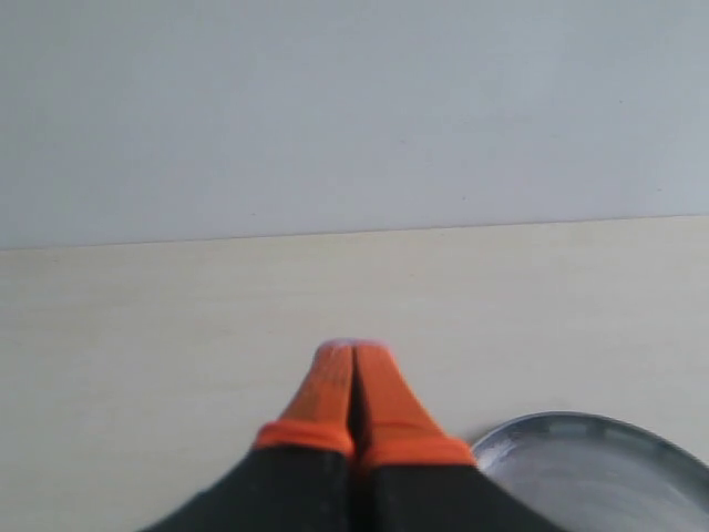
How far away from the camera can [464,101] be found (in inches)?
22.64

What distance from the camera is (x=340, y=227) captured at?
26.36 inches

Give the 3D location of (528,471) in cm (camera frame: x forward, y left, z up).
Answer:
(44.0, -14.1, -18.4)

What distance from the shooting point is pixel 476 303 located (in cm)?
58.5

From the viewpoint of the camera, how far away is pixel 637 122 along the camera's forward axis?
2.007 feet

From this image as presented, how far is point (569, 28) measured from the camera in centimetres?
53.5

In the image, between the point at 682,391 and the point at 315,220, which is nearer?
the point at 682,391

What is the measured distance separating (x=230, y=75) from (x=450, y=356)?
13.63 inches

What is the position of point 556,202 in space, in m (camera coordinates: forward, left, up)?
(0.676, -0.252, 0.048)

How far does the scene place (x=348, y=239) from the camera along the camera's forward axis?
665 mm

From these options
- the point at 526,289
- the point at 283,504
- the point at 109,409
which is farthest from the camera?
the point at 526,289

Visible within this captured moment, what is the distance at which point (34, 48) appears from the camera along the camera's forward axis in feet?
1.639

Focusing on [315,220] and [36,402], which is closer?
[36,402]

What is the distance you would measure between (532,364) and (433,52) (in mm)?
317

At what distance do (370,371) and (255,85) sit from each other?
485 millimetres

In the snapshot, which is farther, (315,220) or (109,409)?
(315,220)

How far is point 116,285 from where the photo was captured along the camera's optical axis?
59.9 centimetres

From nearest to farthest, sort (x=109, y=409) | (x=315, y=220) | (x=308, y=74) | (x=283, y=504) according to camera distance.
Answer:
(x=283, y=504) < (x=109, y=409) < (x=308, y=74) < (x=315, y=220)

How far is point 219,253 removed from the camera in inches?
25.27

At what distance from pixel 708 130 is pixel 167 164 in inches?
23.87

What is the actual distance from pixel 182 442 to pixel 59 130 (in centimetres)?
33.2

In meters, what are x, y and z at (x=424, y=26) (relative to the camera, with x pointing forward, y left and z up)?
(0.520, -0.068, 0.204)

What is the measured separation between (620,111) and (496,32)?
178 millimetres
